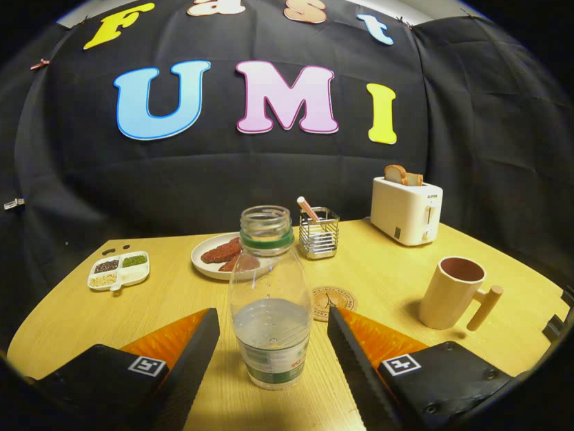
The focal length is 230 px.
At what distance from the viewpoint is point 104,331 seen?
209 mm

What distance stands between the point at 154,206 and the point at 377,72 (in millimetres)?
1095

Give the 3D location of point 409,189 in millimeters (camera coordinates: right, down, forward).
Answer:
(305, -74, 500)

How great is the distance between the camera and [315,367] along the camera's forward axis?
7.91 inches

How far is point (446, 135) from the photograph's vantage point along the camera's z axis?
35.76 inches

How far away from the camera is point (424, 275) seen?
1.251 feet

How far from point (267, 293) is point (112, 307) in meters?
0.35

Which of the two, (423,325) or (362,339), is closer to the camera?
(362,339)

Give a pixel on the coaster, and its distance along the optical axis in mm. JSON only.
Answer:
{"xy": [334, 298], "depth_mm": 335}

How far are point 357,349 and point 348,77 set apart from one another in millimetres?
968

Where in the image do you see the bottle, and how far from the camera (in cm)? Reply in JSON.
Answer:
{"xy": [270, 307], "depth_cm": 12.2}

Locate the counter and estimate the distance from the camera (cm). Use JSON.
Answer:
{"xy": [382, 273], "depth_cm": 40.8}

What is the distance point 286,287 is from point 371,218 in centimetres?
63.4

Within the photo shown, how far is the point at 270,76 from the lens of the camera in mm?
607

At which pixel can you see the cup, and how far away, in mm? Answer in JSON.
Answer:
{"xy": [451, 292], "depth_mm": 225}

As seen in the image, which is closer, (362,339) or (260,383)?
(362,339)

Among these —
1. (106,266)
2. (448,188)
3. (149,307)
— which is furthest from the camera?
(448,188)

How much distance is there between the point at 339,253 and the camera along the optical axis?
1.675 ft

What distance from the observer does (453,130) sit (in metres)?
0.87

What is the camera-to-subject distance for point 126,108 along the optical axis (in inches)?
18.64

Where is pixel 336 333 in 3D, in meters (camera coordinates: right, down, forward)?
(0.031, 0.083, 0.119)
